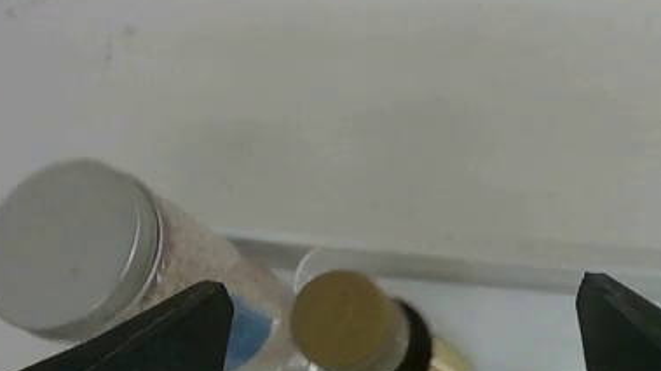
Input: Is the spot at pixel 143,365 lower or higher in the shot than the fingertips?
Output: In the shot, the spot at pixel 143,365 appears lower than the fingertips.
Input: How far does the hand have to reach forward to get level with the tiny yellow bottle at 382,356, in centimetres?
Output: 0.8 cm along the approach axis.
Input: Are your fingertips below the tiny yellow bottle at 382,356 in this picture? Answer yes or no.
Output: No.
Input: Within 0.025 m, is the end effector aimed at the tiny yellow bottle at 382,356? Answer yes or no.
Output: No.
